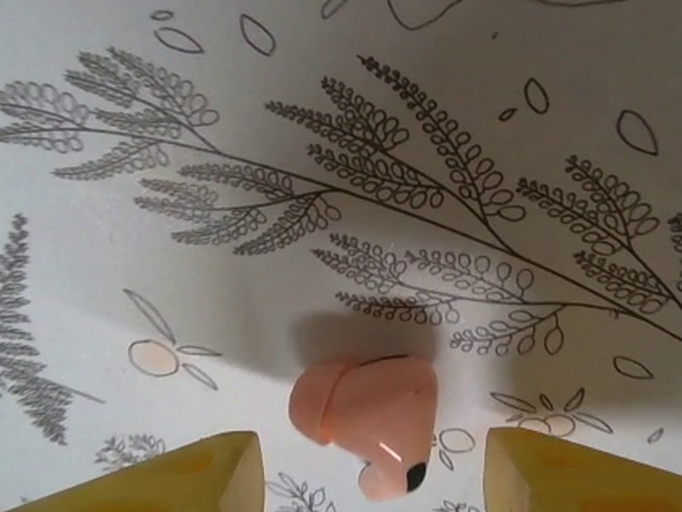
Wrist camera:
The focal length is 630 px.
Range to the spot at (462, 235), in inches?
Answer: 3.4 inches
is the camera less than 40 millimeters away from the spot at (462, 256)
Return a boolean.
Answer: False
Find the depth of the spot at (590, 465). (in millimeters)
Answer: 77 millimeters
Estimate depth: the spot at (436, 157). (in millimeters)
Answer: 81 millimeters
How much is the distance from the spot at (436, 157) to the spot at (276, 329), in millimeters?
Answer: 38 millimeters
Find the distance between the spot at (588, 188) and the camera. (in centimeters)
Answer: 7.9 centimeters
